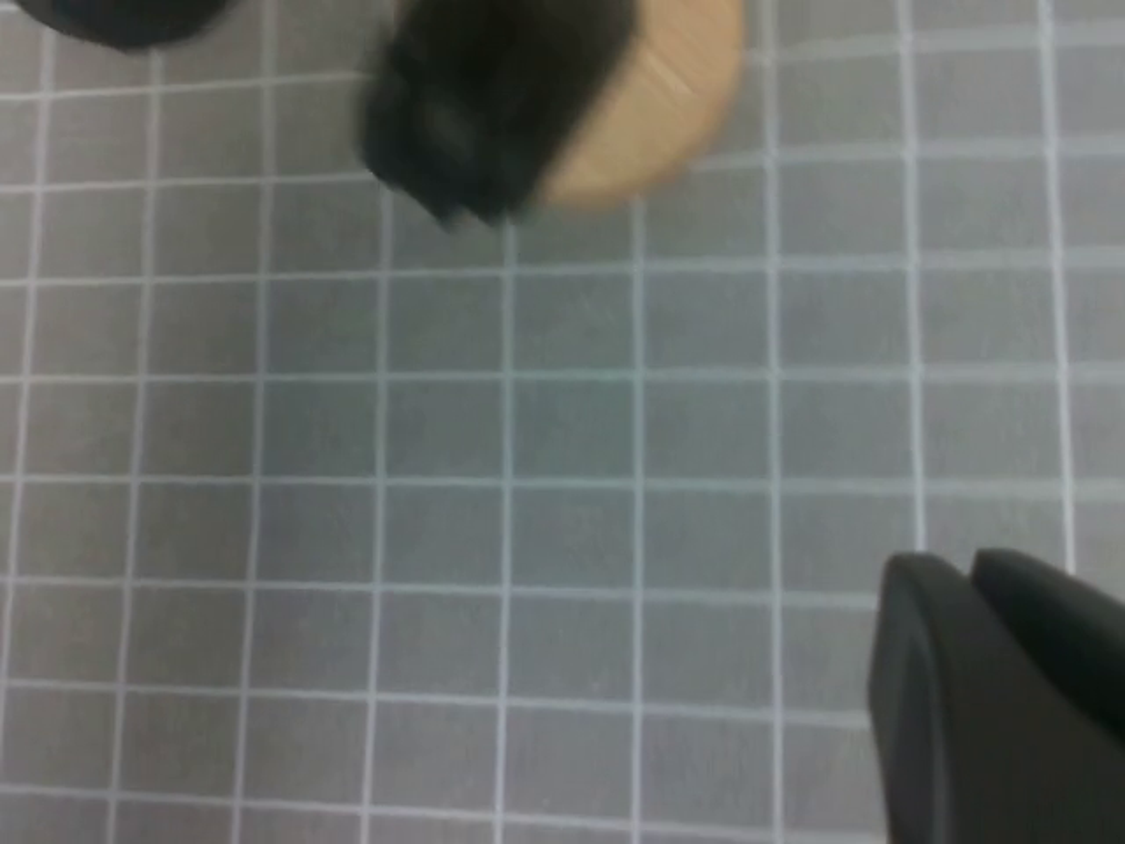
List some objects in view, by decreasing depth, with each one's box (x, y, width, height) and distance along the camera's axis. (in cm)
- round wooden disc: [540, 0, 205, 206]; 38.5 cm
- black object: [362, 0, 274, 222]; 23.2 cm

